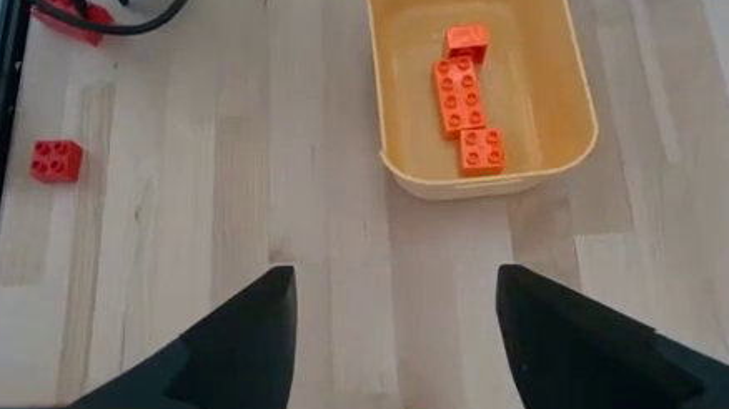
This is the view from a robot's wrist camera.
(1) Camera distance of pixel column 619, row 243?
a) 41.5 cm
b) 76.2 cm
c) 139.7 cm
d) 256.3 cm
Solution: a
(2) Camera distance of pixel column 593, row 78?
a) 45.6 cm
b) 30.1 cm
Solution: a
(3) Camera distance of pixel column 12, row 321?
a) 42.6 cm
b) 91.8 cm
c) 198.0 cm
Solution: a
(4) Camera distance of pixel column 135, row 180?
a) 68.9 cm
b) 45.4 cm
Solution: b
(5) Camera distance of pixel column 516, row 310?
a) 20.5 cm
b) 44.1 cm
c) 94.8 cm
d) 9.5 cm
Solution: d
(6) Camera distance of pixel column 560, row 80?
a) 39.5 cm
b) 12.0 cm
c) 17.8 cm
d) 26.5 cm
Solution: a
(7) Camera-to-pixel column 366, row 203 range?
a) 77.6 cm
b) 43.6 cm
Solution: b
